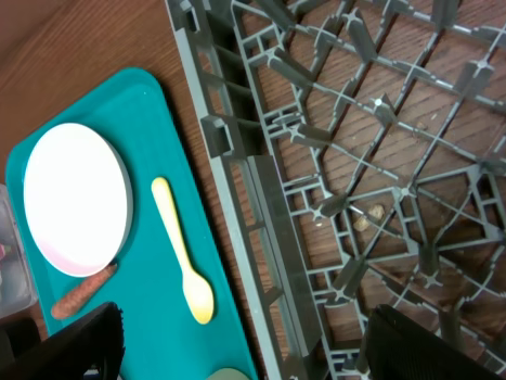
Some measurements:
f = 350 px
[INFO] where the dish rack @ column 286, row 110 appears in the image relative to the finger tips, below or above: Above.
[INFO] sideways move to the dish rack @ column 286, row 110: Right by 35 millimetres.
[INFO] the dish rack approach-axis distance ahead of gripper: 234 millimetres.
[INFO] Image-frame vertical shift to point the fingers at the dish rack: Up.
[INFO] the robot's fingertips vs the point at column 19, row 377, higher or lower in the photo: Higher.
